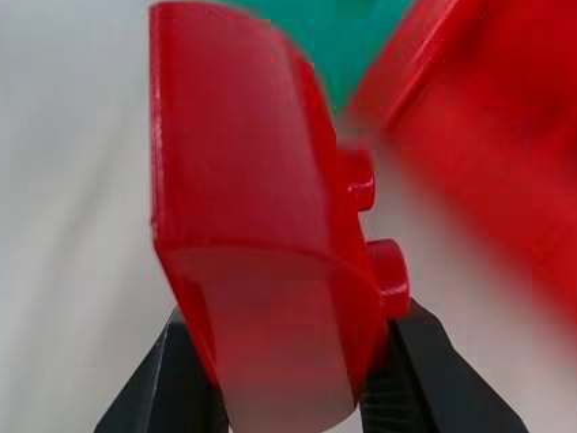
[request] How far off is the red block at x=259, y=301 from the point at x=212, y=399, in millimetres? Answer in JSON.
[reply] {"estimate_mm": 15}
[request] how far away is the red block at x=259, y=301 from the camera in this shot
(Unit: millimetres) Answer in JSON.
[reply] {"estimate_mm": 59}
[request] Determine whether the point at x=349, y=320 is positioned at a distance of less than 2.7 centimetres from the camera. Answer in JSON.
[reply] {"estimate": false}
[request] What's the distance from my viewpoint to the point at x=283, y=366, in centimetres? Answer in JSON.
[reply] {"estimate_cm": 6.7}
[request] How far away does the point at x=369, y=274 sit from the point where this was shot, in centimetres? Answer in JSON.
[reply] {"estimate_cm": 6.3}
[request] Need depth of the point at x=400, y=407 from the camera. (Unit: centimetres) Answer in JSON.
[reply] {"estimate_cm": 6.6}
